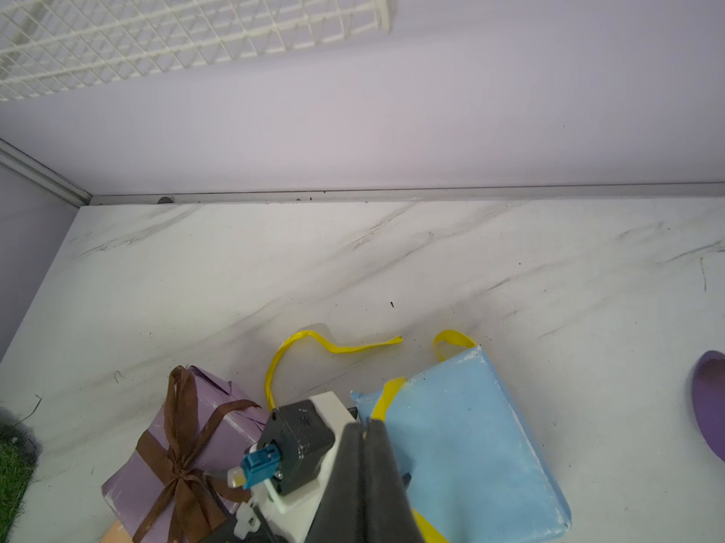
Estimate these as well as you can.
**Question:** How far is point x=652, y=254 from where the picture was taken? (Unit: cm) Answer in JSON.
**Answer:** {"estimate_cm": 34.9}

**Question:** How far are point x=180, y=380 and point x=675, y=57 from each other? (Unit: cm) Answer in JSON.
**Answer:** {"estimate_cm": 55.5}

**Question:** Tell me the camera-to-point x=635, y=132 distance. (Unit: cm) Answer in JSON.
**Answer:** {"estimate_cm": 33.6}

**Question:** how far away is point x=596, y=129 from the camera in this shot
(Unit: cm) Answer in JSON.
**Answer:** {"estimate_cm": 34.0}

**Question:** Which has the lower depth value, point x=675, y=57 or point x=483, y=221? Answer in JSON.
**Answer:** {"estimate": "point x=675, y=57"}

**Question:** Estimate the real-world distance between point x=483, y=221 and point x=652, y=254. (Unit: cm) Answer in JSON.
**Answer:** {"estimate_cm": 18.5}

